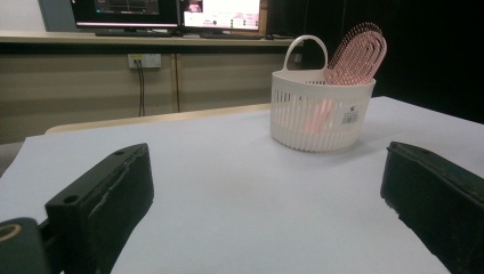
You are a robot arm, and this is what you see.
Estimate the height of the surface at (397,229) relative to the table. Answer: Its height is 0.0 cm.
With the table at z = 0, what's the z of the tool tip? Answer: The tips are 11.5 cm up.
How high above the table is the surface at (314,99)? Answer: It's 8.1 cm up.
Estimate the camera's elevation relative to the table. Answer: It's 16.9 cm up.
